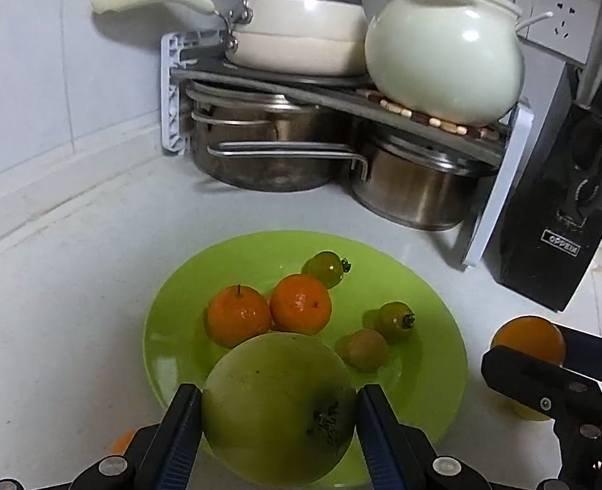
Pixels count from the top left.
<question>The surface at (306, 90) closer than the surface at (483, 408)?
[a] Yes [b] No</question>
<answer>b</answer>
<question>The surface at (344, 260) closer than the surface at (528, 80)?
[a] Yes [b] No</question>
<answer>a</answer>
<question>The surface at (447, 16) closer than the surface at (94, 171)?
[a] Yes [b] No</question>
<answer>a</answer>
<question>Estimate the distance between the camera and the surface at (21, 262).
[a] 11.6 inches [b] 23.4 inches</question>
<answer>a</answer>
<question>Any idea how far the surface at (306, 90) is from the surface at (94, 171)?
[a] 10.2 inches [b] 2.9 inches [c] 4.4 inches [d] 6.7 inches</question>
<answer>a</answer>
